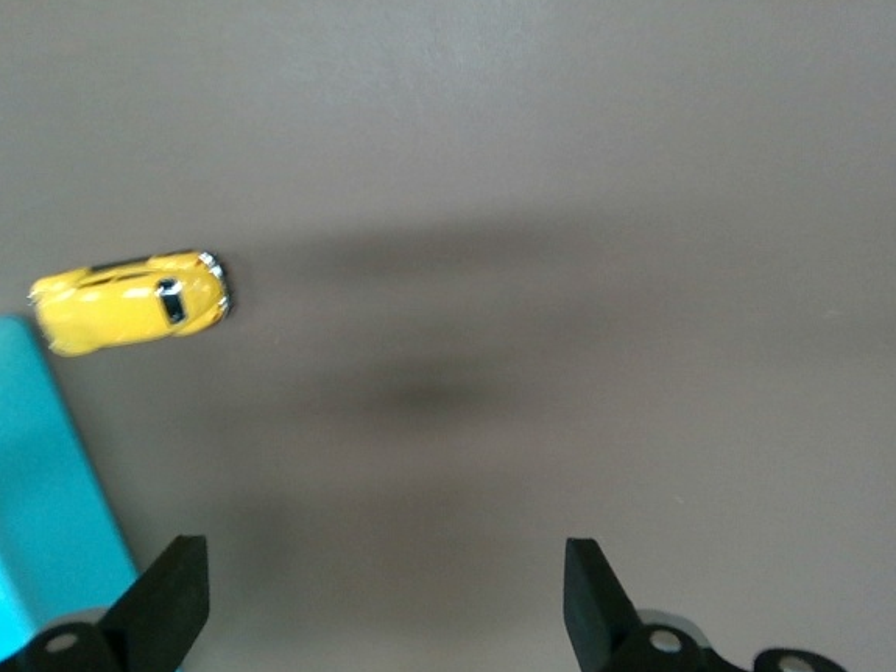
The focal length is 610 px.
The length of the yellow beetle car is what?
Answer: about 10.6 cm
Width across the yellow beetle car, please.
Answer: about 4.6 cm
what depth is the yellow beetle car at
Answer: about 33.1 cm
